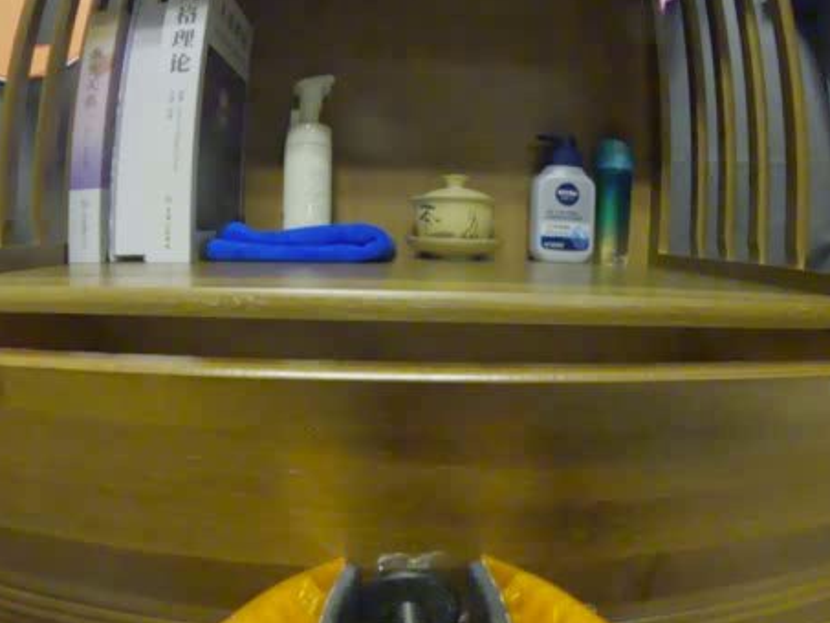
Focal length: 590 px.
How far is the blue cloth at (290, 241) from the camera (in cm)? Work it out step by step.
Physical size ≈ 13.8 cm
Opposite edges: (209, 241), (393, 241)
Size in pixels = 393 - 209 = 184 px
Distance = focal length * physical size / size in pixels = 590 * 13.8 / 184 = 44.2 cm
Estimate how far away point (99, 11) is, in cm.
35.5
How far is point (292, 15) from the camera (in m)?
0.516
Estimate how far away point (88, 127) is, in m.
0.374
